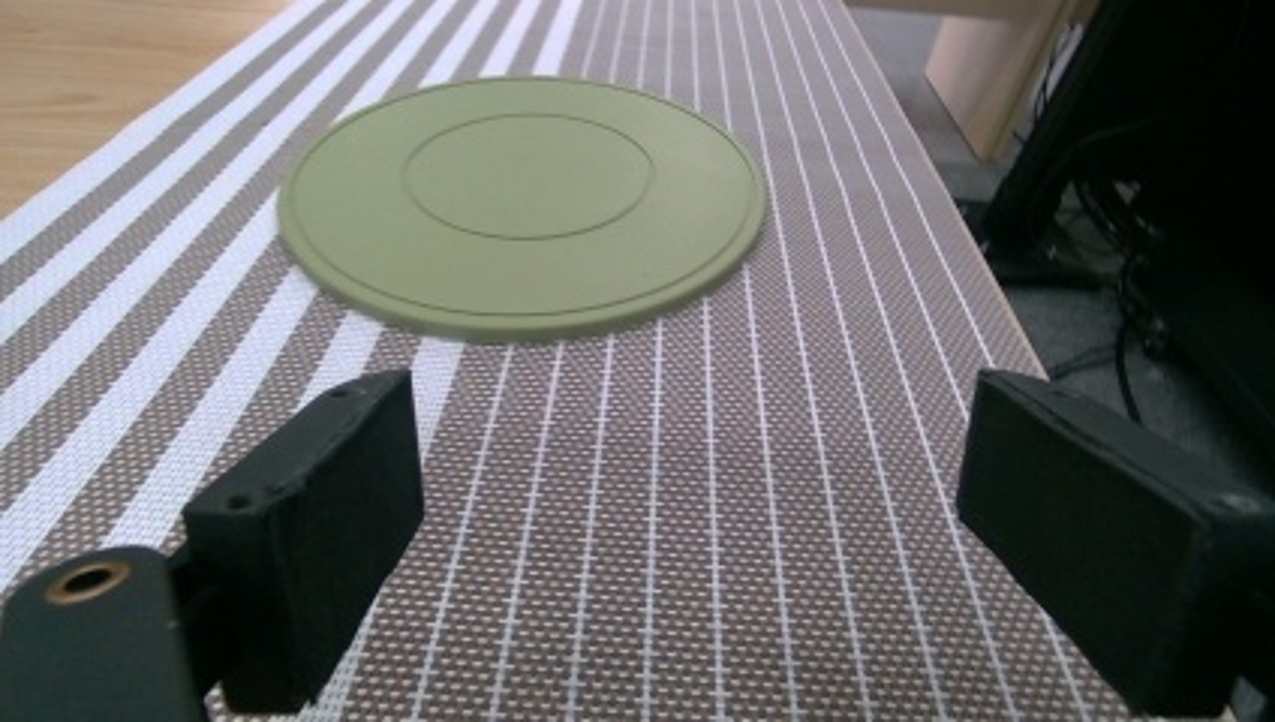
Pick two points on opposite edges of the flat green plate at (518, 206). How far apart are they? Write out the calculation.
Actual size ~ 15.3 cm
Opposite edges: (281, 209), (765, 209)
Apparent size = 765 - 281 = 484 px
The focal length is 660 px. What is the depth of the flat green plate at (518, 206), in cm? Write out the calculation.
Depth = focal length * actual size / apparent size = 660 * 15.3 / 484 = 20.9 cm
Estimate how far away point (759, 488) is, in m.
0.14
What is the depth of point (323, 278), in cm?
18.0
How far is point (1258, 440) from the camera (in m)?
0.96
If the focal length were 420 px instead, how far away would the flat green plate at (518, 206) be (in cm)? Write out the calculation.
Depth = focal length * actual size / apparent size = 420 * 15.3 / 484 = 13.3 cm
